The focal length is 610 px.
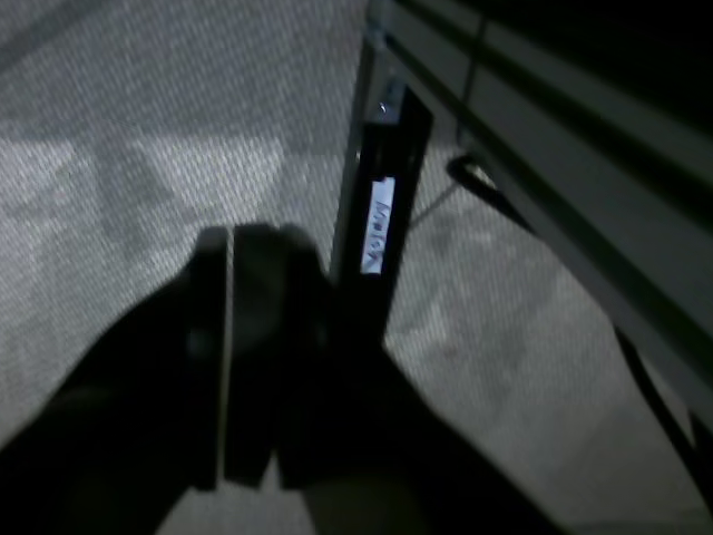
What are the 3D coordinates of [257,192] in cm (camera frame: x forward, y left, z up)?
(61.0, 10.1, 7.5)

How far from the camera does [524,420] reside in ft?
2.647

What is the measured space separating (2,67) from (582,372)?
715 millimetres

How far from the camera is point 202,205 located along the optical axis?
607 millimetres

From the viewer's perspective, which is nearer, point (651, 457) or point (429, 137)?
point (429, 137)

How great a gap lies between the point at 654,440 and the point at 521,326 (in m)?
0.282

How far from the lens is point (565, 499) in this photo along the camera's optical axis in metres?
0.885

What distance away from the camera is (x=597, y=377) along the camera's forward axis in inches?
31.02

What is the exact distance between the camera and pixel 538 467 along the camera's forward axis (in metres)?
0.850

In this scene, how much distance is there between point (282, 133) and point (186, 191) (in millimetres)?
111

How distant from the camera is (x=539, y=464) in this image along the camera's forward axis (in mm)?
846

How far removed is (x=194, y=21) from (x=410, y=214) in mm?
278

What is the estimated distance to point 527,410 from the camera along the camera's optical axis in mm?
799

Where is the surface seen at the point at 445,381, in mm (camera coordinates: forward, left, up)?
(759, -104, -141)

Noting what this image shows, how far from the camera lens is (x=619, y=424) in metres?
0.830

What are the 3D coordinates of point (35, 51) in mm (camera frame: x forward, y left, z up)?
(515, 287, 193)

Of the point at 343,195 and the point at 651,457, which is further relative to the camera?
the point at 651,457

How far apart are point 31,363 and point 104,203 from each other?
0.234 meters

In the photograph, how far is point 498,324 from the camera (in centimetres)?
72.9

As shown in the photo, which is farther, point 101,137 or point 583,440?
point 583,440

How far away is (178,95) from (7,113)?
16.4cm
